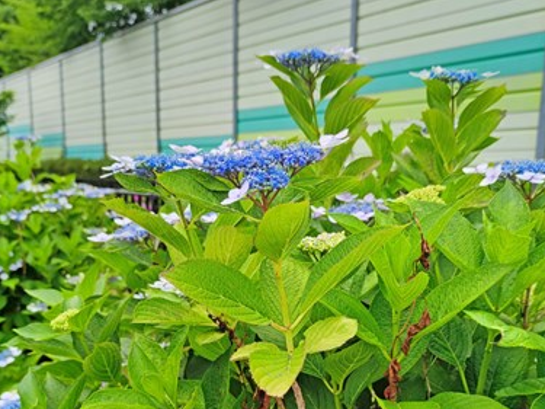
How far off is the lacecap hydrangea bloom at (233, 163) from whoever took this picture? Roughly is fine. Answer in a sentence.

It's 28 inches away.

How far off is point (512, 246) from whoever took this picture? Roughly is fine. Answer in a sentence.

It's 27 inches away.

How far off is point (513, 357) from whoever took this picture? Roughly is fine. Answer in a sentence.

It's 28 inches away.

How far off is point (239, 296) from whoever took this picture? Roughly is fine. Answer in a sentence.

It's 26 inches away.

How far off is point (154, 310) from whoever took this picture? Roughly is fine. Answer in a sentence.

It's 29 inches away.

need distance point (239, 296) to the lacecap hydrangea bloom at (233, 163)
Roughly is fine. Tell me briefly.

Just about 5 inches.

